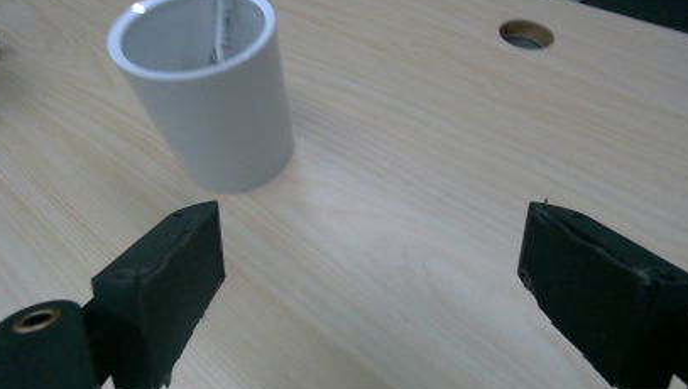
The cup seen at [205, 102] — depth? The estimated depth of the cup seen at [205, 102] from the camera is 18cm.
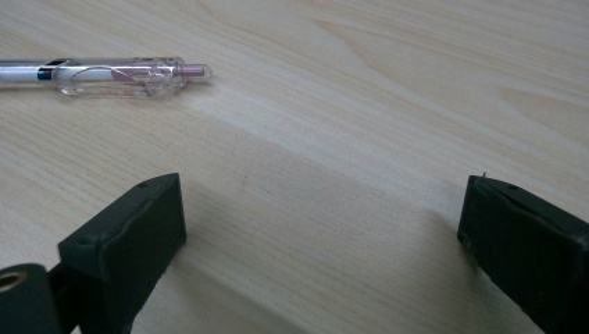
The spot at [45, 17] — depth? The estimated depth of the spot at [45, 17] from the camera is 15cm.
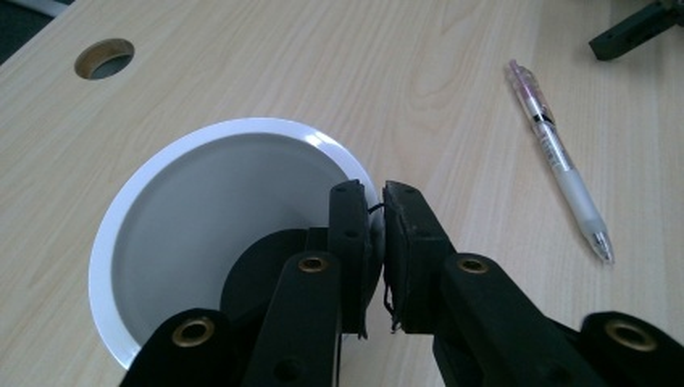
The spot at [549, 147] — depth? The estimated depth of the spot at [549, 147] from the camera is 21cm.
